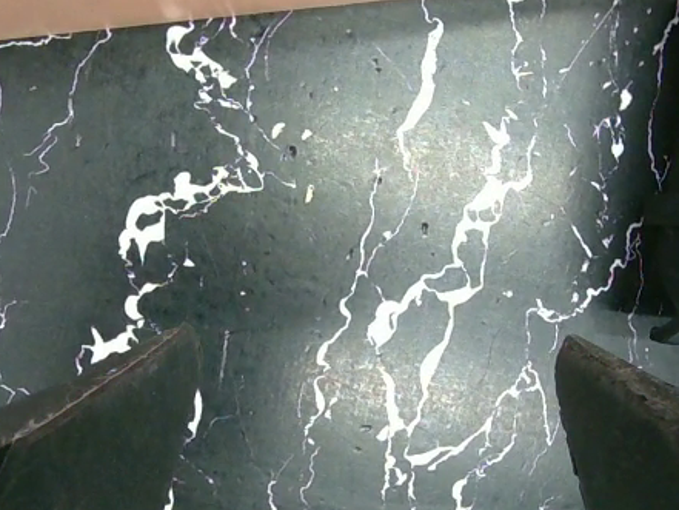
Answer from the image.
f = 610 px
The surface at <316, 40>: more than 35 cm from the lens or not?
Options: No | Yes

No

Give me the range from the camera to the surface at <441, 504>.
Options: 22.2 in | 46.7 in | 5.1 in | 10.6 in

10.6 in

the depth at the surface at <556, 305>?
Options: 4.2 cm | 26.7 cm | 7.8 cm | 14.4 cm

26.7 cm

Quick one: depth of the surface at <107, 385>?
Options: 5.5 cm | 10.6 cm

10.6 cm

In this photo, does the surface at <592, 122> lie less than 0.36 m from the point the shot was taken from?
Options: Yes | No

Yes

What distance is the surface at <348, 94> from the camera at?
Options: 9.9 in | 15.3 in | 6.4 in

9.9 in

